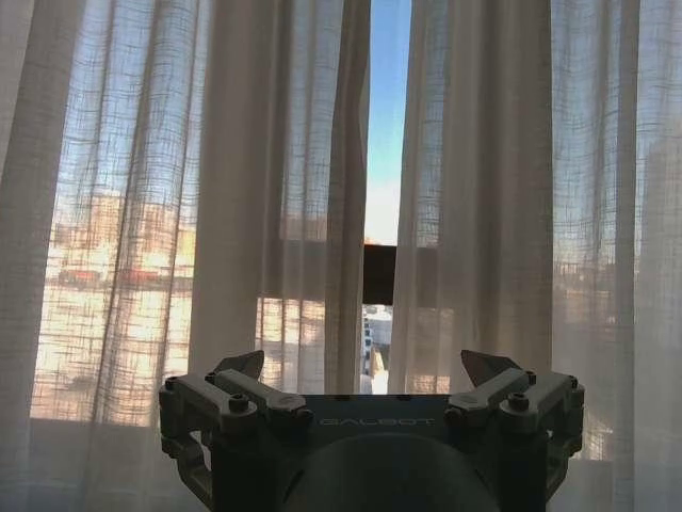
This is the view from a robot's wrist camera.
Input: Can you tell how far point (472, 59) is from the camera in metres? Reply in plain English.
Output: The depth of point (472, 59) is 2.01 metres.
Input: What is the direct line distance between point (406, 232) and point (499, 206) in metres? Reply in plain English.
Output: A straight line from point (406, 232) to point (499, 206) would be 0.49 metres long.
Input: Depth reading at point (561, 75) in metres? Reply in plain English.
Output: Relative to the camera, point (561, 75) sits at a depth of 1.99 metres.
Input: What's the camera depth reading for point (499, 206) in metres? Reply in plain English.
Output: The camera depth at point (499, 206) is 1.98 metres.
